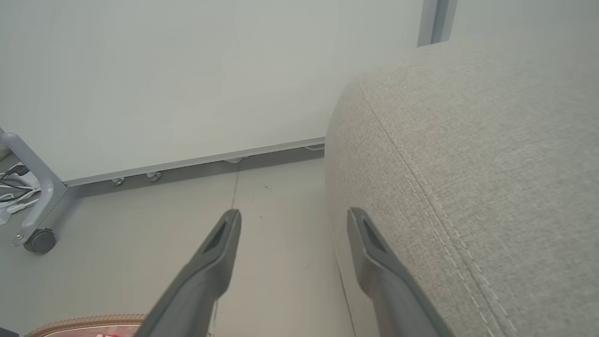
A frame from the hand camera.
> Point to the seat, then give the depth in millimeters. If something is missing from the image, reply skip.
(509, 167), 144 millimetres
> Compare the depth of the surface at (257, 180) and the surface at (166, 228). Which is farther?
The surface at (257, 180).
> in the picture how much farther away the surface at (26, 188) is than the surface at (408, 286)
742 millimetres.
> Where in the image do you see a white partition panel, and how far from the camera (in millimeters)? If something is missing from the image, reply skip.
(189, 70), 557 millimetres
